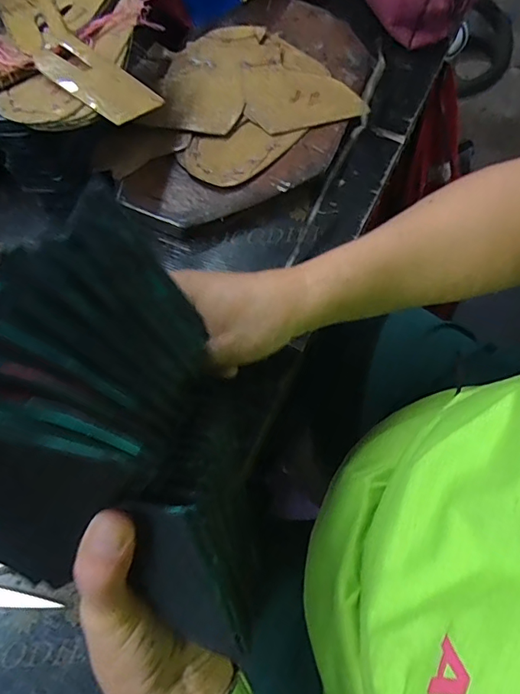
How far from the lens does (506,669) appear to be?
0.185 meters

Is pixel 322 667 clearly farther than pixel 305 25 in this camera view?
No

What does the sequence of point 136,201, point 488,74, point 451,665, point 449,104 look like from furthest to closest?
point 488,74 > point 449,104 > point 136,201 > point 451,665

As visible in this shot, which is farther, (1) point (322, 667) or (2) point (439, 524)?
(1) point (322, 667)

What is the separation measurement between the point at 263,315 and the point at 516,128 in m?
1.491

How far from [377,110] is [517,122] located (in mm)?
1249

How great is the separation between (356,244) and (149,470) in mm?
189

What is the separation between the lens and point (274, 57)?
41.2cm

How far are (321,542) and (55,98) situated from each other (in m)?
0.364

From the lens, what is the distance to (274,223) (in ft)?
1.305

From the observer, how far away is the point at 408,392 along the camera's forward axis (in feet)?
1.519

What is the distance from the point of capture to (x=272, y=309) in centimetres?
26.9

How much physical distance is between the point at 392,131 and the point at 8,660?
19.47 inches

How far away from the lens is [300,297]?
0.273 m

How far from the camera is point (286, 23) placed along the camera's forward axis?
1.452 ft

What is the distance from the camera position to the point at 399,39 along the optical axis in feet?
1.500

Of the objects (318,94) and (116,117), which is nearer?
(116,117)

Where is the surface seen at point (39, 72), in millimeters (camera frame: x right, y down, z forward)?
(-142, -177, 303)

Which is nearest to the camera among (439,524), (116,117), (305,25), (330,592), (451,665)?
(451,665)

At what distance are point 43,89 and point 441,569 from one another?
0.369 meters

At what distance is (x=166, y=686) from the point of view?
0.739 ft

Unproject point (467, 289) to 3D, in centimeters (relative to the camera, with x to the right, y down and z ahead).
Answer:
(13.9, -3.8, 31.5)

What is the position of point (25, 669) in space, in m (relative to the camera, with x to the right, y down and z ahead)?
(-0.143, 0.197, 0.287)
